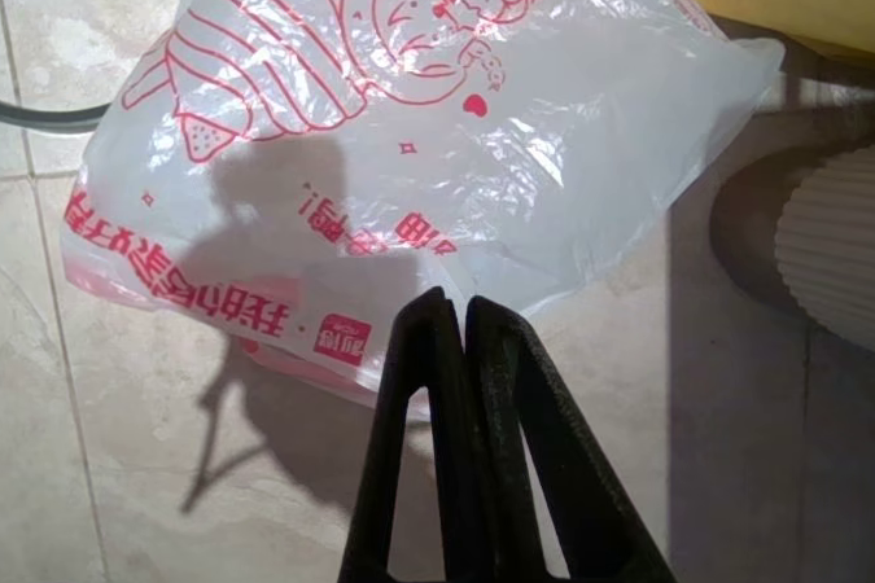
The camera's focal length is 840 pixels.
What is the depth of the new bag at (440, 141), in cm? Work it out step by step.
Real size: about 33.4 cm
Opposite edges: (175, 15), (642, 238)
Apparent size = sqrt((642 - 175)^2 + (238 - 15)^2) = 518 px
Depth = focal length * real size / apparent size = 840 * 33.4 / 518 = 54.2 cm
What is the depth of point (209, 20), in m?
0.496
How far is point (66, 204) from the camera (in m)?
0.602
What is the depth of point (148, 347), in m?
0.637
